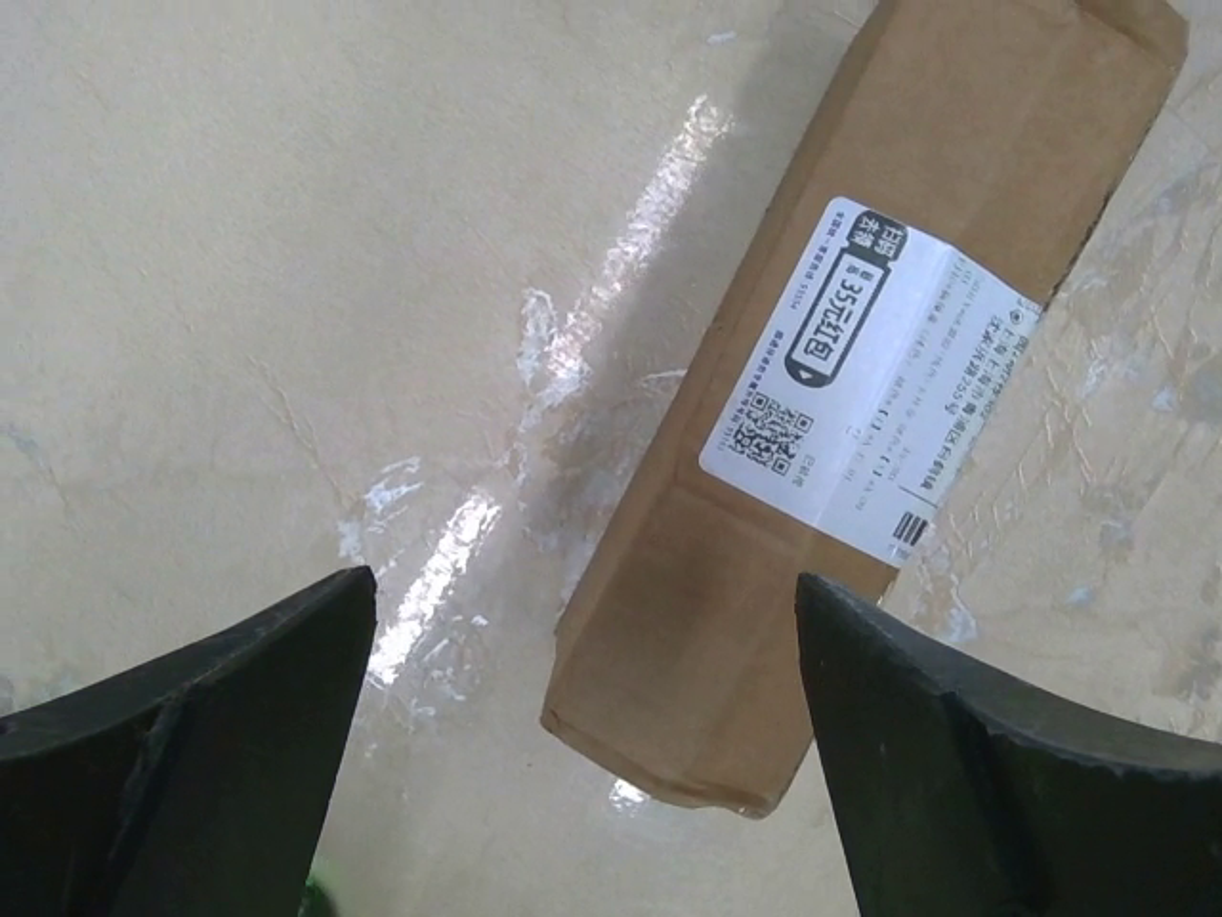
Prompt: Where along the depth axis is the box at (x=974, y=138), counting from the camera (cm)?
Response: 17.7 cm

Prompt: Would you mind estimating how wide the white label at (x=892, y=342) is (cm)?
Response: 6.0 cm

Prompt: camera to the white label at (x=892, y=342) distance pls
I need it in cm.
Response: 18.1 cm

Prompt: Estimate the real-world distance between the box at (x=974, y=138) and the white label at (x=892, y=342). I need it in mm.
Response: 52 mm

